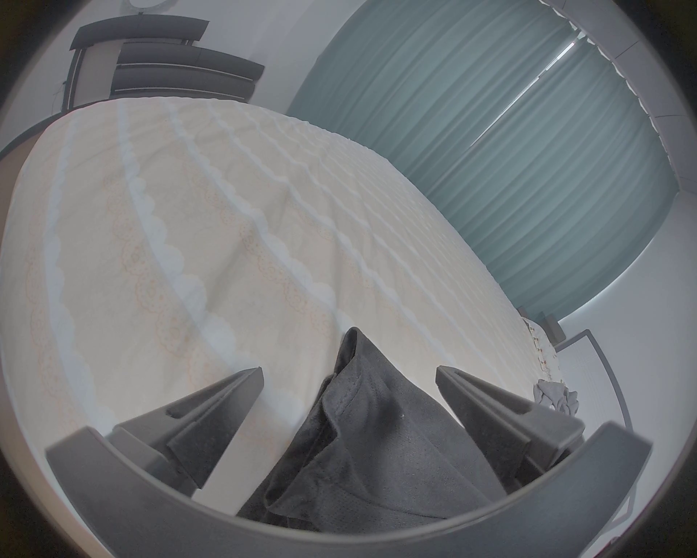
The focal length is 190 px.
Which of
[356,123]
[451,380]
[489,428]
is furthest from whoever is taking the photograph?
[356,123]

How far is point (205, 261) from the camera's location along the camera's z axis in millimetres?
101

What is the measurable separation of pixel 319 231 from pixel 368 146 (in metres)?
1.607

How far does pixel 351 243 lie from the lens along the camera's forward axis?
21.3 centimetres

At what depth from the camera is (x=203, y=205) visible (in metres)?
0.119

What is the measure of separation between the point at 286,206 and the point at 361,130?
65.49 inches

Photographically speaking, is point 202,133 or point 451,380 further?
point 202,133

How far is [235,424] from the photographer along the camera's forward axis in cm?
6.0

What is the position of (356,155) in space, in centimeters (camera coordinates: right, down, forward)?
(3.1, -42.2, 57.3)

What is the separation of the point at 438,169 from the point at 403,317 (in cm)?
147.9

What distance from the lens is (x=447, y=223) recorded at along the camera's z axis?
97.4cm

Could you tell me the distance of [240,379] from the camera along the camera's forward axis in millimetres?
72

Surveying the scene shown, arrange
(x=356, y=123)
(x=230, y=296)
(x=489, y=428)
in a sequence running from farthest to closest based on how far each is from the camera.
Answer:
(x=356, y=123)
(x=230, y=296)
(x=489, y=428)

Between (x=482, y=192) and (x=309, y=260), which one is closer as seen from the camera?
(x=309, y=260)

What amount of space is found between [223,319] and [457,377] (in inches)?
4.82

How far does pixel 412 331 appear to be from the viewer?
0.189 m

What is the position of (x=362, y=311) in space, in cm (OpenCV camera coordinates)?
(1.4, 2.8, 16.1)

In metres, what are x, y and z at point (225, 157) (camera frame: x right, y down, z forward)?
(-0.136, -0.136, 0.165)

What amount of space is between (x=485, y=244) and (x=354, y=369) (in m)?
1.618

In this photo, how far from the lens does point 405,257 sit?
284mm

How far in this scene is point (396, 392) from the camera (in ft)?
0.366

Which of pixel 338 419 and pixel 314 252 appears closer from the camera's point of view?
pixel 338 419

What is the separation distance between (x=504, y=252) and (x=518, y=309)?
0.568 meters
